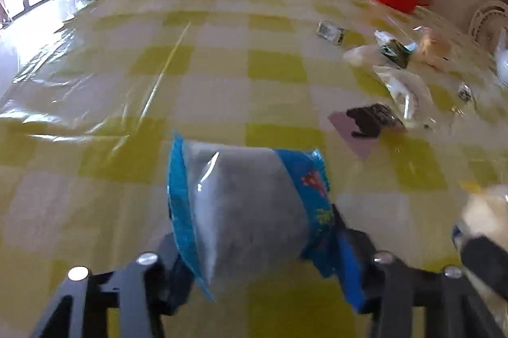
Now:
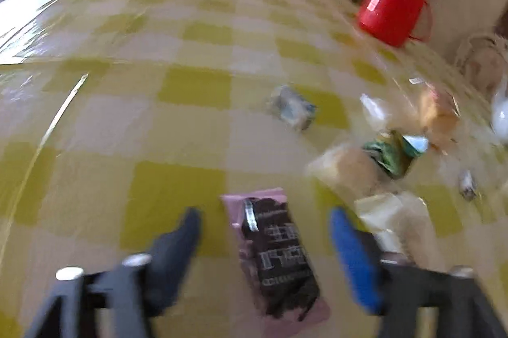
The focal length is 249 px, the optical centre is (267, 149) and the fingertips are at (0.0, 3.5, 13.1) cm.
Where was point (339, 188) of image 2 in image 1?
[363, 64]
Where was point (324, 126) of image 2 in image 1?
[352, 44]
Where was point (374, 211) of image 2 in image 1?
[385, 71]
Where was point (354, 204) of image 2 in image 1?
[372, 68]
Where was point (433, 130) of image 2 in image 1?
[429, 53]
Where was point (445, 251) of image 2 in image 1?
[445, 116]
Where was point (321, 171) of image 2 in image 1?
[351, 57]
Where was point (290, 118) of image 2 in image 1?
[330, 36]
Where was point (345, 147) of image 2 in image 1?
[364, 47]
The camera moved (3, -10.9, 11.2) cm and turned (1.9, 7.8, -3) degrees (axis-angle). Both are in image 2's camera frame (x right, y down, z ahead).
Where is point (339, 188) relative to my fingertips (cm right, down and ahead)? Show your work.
In image 1: (363, 64)
Lens distortion: too large to triangulate
Depth ≈ 16.1 cm
Right of the camera ≈ 4.8 cm
Down from the camera ≈ 2.6 cm
Offset = (right, down, depth) − fingertips = (4.8, 2.6, 16.1) − (0.0, 3.5, 13.1) = (4.8, -0.9, 3.0) cm
Between the fingers? no
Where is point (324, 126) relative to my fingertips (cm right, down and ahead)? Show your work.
In image 1: (352, 44)
Lens distortion: too large to triangulate
Depth ≈ 21.4 cm
Right of the camera = (x − centre x) × depth ÷ focal length = (324 − 267) × 21.4 ÷ 249 = 4.9 cm
Down from the camera = (y − centre y) × depth ÷ focal length = (126 − 149) × 21.4 ÷ 249 = -2.0 cm
Offset = (right, down, depth) − fingertips = (4.9, -2.0, 21.4) − (0.0, 3.5, 13.1) = (4.9, -5.5, 8.3) cm
Between the fingers? no
